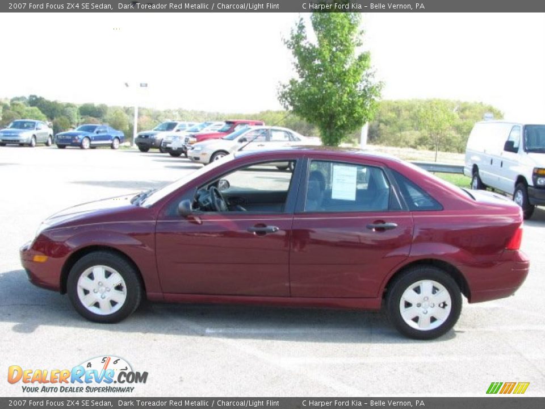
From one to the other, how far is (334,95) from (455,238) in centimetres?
1002

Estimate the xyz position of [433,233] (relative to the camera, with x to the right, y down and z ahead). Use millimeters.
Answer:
(1401, 250, 5211)

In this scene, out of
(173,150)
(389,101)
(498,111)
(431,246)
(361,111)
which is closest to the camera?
(431,246)

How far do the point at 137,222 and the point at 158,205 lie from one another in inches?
9.3

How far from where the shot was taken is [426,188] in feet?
17.6

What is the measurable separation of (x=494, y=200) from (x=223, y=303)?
2720 millimetres

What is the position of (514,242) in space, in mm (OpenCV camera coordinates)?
(2158, 337, 5336)

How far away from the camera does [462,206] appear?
17.5 feet

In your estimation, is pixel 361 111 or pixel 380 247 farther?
pixel 361 111

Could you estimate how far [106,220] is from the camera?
540 centimetres

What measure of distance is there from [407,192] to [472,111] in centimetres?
4072

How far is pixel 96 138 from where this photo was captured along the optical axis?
3155 cm

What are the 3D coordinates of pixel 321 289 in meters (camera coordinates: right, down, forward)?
(0.43, 0.75, 5.29)

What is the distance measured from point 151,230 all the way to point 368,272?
195cm

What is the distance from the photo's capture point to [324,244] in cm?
521

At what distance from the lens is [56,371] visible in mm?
4488

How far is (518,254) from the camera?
5.36 meters

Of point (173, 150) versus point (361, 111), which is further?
point (173, 150)

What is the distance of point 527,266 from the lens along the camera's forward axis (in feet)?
17.7

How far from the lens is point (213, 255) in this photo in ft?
17.4

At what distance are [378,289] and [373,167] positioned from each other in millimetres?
1097

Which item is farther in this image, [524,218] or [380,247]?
[524,218]

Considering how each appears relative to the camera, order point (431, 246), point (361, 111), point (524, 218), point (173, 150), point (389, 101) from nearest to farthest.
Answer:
1. point (431, 246)
2. point (524, 218)
3. point (361, 111)
4. point (173, 150)
5. point (389, 101)
